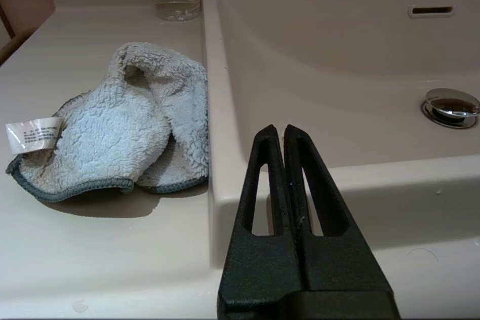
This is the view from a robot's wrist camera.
The white label near (34, 133) is roughly 2.0 centimeters across.
Measured from the camera, the white label near (34, 133) is 20.5 centimeters away.
Based on the photo, the length of the white label near (34, 133) is estimated at 3.0 centimeters.
